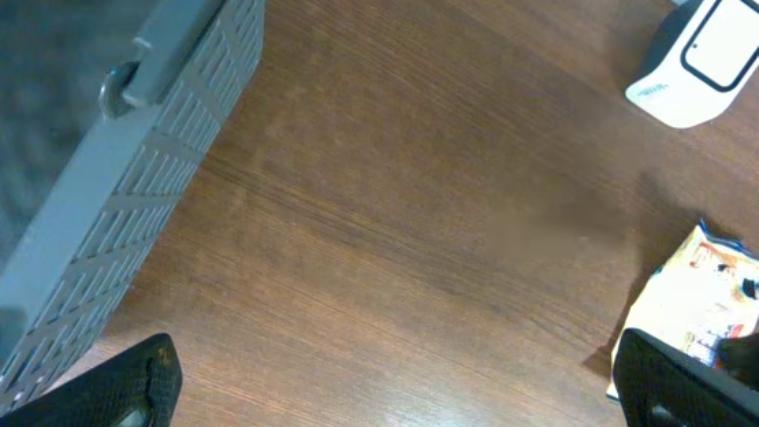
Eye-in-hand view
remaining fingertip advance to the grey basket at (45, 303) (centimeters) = 4.6
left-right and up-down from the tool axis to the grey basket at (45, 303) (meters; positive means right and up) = (-0.118, -0.024)
